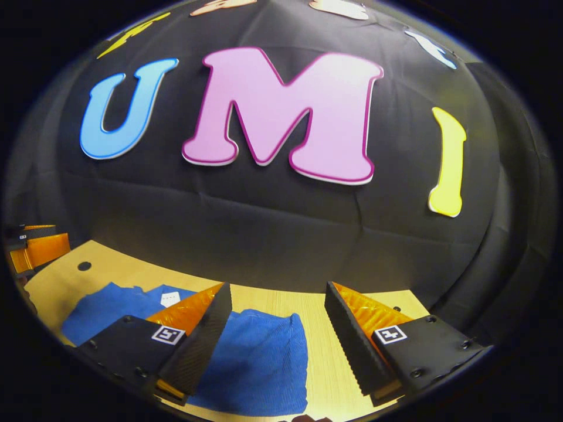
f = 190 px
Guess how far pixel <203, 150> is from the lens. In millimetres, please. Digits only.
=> 314
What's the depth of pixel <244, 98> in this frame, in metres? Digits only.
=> 0.277
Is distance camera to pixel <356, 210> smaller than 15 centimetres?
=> no
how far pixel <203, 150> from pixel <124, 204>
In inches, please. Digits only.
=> 11.0
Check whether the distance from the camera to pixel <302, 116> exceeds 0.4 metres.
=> no
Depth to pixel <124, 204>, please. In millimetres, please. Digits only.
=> 352
